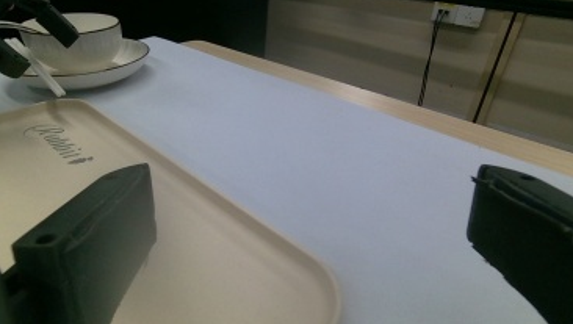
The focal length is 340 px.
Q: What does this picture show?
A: A beige tray with dark lettering lies on a pale table beside a white bowl on a plate, with dark gripper jaws in the foreground and another dark gripper at the top left.
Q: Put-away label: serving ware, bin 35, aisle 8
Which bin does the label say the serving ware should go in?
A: Bin 35
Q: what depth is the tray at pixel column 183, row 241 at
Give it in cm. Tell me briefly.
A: Roughly 22.3 cm.
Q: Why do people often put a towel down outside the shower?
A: It soaks up the water dripping off them so the floor doesn't get slippery.
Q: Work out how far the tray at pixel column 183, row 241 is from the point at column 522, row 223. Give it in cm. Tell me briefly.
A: My estimate is 19.6 cm.
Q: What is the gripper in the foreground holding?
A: It isn't holding anything; its jaws are wide apart.
